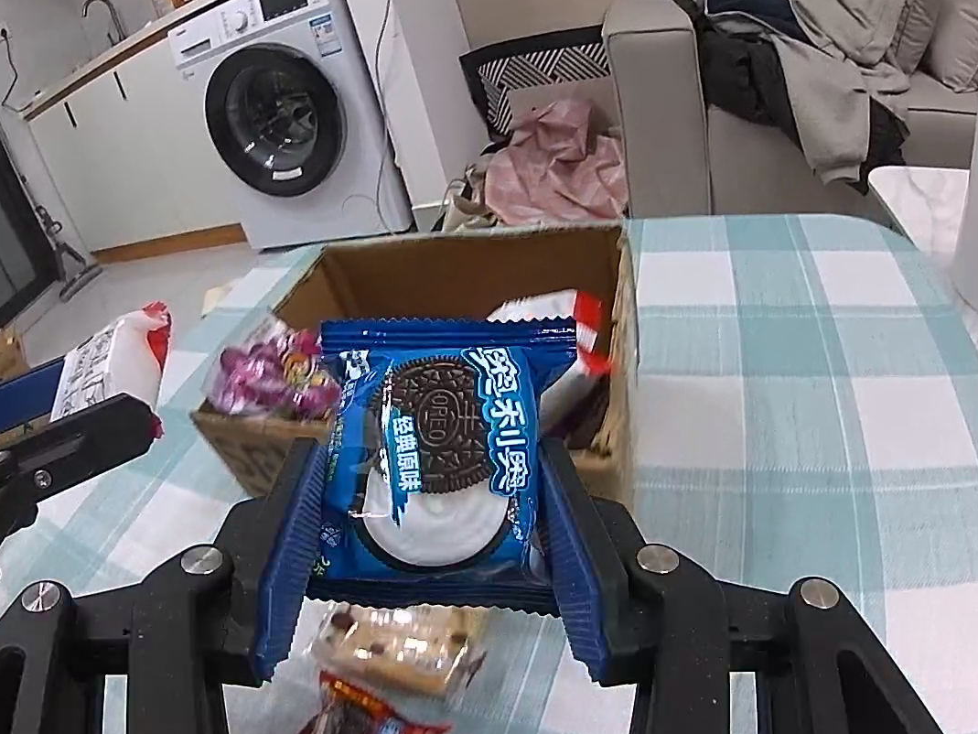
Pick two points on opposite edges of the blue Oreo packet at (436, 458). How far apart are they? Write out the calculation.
Physical span ~ 4.3 cm
Endpoints: (327, 455), (540, 462)
Apparent span = sqrt((540 - 327)**2 + (462 - 455)**2) = 213 px
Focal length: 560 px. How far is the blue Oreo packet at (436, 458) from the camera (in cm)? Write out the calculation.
Distance from the camera = focal length * physical span / apparent span = 560 * 4.3 / 213 = 11.3 cm
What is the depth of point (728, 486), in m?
0.250
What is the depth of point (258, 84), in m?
1.540
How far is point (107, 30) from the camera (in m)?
2.120
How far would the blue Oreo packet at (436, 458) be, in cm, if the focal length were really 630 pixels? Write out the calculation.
Distance from the camera = focal length * physical span / apparent span = 630 * 4.3 / 213 = 12.7 cm
